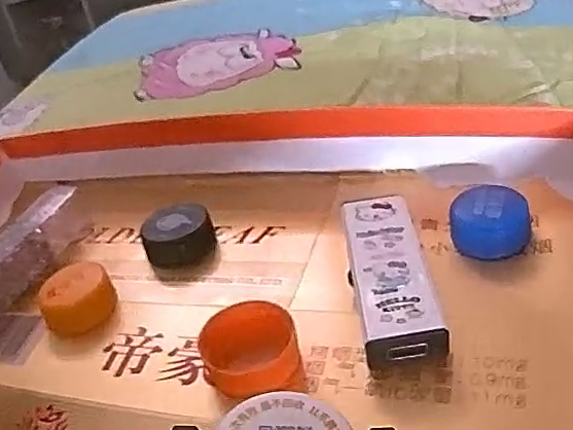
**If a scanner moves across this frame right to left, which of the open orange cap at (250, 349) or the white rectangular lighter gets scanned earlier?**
the white rectangular lighter

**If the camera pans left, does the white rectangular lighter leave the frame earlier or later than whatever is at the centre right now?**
earlier

